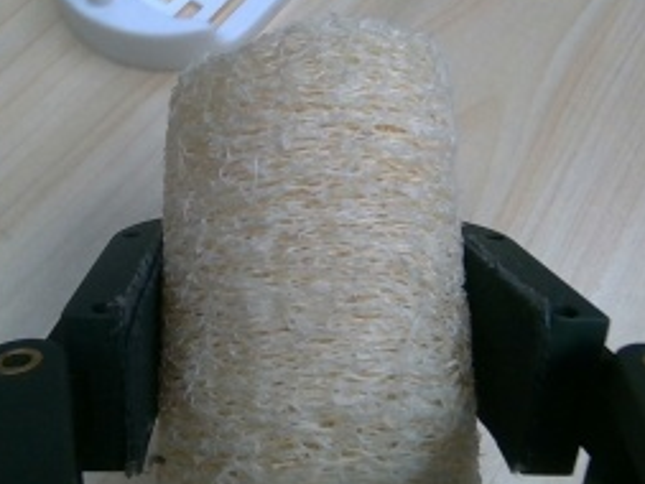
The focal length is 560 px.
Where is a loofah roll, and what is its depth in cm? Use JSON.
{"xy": [319, 439], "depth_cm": 6.3}
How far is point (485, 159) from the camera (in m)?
0.16
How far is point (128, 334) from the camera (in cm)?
7.0
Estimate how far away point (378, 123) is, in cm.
7.4
